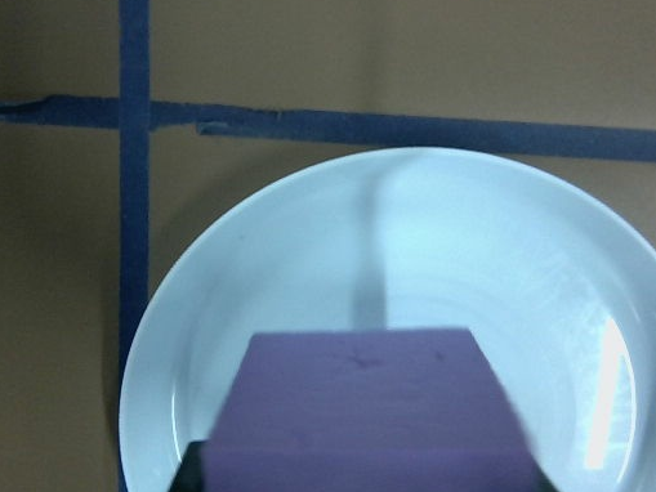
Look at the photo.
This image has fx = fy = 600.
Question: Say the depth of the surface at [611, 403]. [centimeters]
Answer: 20.8 cm

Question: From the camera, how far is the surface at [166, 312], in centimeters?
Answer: 19.6 cm

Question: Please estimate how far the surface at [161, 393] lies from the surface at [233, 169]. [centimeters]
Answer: 8.0 cm

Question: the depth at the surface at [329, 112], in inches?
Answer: 7.7 in

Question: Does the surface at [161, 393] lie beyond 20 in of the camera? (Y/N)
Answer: N

